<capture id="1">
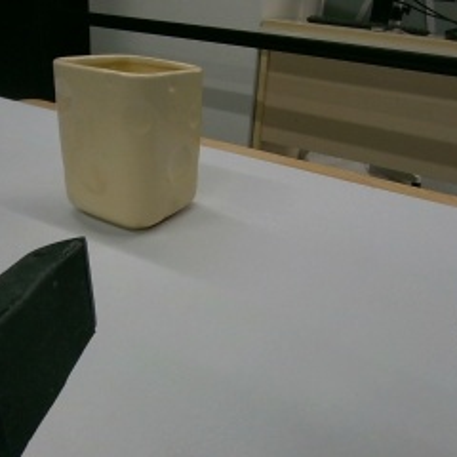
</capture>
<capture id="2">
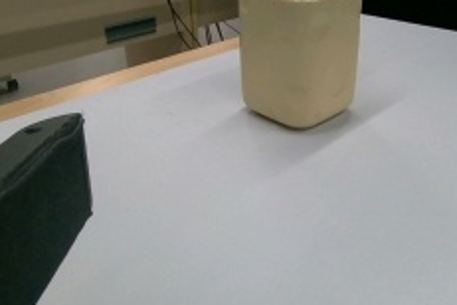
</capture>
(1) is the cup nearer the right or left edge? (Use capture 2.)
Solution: Right
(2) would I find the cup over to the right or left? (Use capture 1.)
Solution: Left
